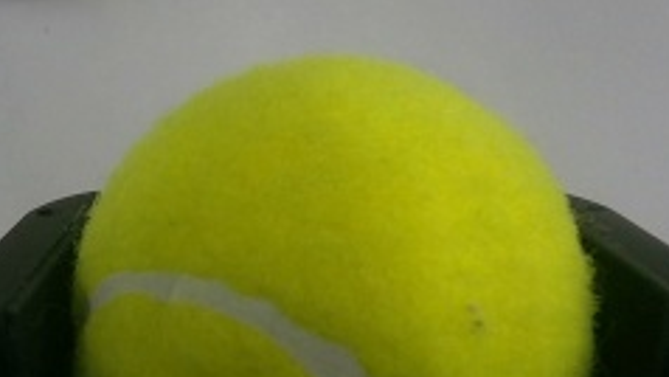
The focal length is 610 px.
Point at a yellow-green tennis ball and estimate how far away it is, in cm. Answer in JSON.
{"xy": [333, 296], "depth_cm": 6.4}
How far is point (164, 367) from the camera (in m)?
0.069
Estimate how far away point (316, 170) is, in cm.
6.9
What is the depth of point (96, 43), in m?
0.191
